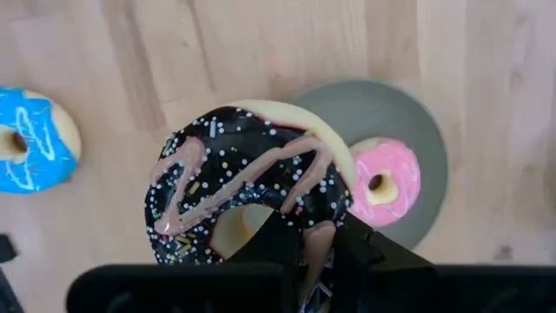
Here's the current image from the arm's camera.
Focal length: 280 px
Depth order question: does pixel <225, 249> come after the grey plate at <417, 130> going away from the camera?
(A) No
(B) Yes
(A)

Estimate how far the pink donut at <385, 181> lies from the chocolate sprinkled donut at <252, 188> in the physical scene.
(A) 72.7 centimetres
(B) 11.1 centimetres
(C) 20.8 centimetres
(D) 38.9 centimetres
(C)

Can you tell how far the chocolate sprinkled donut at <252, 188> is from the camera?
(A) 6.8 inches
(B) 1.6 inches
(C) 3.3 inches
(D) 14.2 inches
(C)

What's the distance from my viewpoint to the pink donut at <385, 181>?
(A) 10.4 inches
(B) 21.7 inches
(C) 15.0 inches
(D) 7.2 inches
(A)

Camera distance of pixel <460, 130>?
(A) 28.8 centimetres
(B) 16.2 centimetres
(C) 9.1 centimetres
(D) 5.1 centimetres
(A)

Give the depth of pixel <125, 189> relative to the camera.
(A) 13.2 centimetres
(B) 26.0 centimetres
(B)

